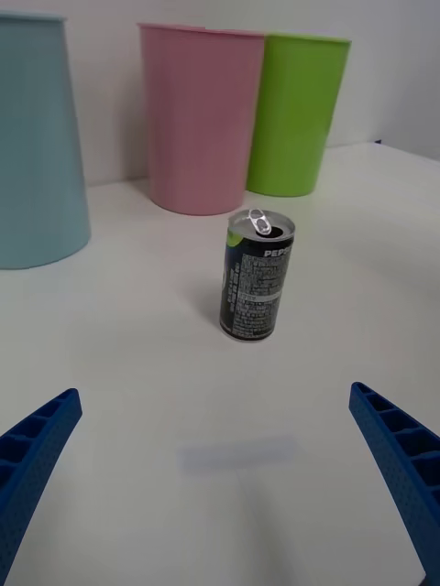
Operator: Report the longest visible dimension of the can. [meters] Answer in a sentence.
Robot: Measured end to end, the can is approximately 0.113 metres.
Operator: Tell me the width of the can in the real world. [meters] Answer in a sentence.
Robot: From the image, the width of the can is estimated at 0.050 metres.
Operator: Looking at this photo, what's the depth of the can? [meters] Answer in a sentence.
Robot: In this image, the depth of the can is roughly 0.279 metres.
